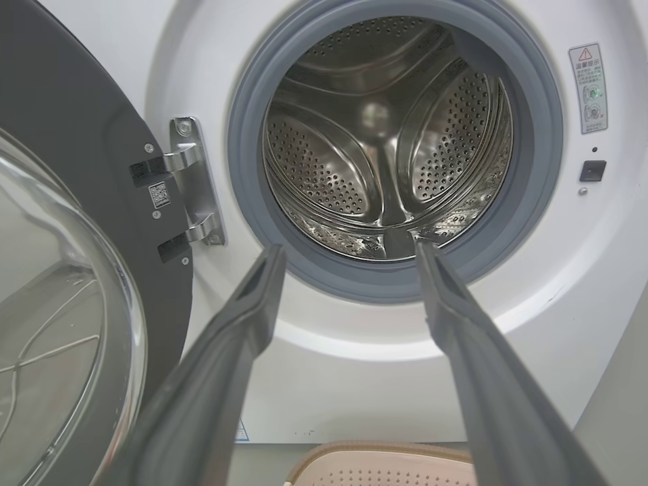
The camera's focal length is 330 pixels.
Give an estimate of the distance between the drum at [387, 142] and the point at [353, 393]. In cm, please. Answer in a sentence.
They're about 48.2 centimetres apart.
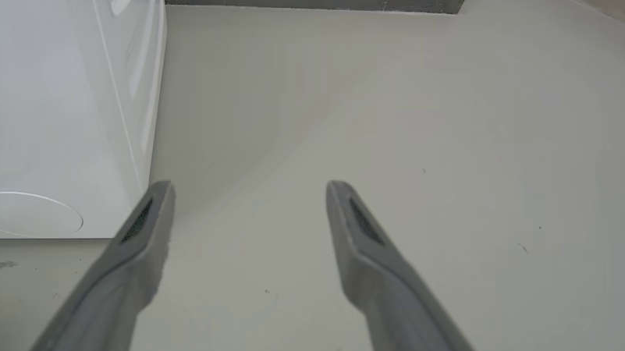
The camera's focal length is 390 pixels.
Give an estimate of the distance between the point at [554, 92] and the dark skirting at [317, 0]. In cm, please. Answer in a sentence.
They're about 51.8 centimetres apart.
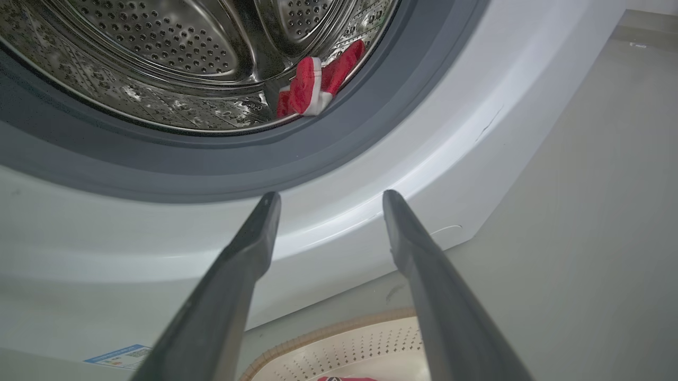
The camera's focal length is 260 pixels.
Give an estimate of the distance between the point at [538, 326] and the red garment at [312, 79]. In cm, please. Answer in a sentence.
They're about 51.3 centimetres apart.
